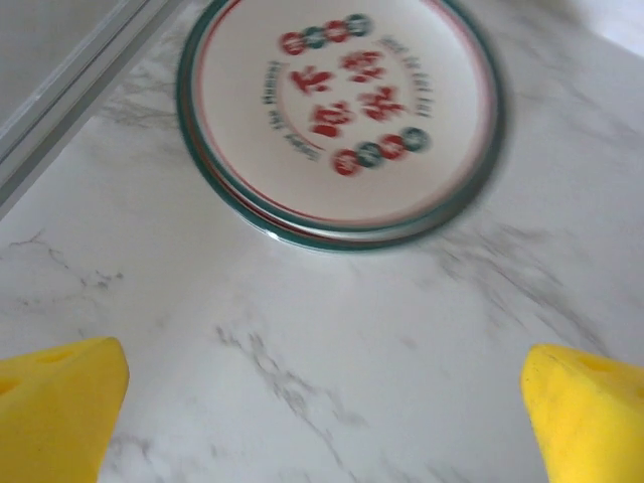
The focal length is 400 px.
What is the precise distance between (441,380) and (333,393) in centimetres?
6.3

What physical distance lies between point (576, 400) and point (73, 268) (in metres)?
0.24

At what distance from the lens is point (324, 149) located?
0.761 feet

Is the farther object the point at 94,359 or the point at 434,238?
the point at 434,238

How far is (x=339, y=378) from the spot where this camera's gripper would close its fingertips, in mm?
136

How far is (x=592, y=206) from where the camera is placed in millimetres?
262

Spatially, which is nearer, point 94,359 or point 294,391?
point 94,359

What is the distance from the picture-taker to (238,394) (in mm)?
215

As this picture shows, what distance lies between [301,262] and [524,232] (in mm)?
145

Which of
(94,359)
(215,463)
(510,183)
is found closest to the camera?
(94,359)

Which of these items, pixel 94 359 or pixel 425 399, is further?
pixel 425 399

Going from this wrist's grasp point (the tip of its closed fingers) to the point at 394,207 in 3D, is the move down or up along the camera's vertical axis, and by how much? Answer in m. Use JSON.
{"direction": "up", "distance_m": 0.048}

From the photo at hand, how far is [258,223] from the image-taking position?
0.21 meters

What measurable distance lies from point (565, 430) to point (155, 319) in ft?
0.66

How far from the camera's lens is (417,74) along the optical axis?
0.806 ft

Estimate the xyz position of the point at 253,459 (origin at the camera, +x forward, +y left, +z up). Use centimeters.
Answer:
(20.8, 3.6, -11.7)

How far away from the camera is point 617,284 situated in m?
0.25

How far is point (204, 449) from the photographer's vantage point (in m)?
0.21

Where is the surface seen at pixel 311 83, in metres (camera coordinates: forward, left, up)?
(0.241, 0.006, 0.096)

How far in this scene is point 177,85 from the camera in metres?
0.22

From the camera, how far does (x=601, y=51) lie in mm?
294

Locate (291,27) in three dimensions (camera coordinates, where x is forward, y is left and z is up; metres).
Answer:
(0.246, 0.018, 0.133)

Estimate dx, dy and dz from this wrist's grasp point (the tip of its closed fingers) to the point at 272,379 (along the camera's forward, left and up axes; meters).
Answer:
(0.123, 0.028, -0.048)

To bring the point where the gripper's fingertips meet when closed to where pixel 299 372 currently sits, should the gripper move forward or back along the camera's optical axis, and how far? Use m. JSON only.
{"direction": "forward", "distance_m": 0.125}

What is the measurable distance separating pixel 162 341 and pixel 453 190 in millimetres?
184

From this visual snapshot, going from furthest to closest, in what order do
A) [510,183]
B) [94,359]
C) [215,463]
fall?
[510,183]
[215,463]
[94,359]

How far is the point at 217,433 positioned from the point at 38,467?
155mm
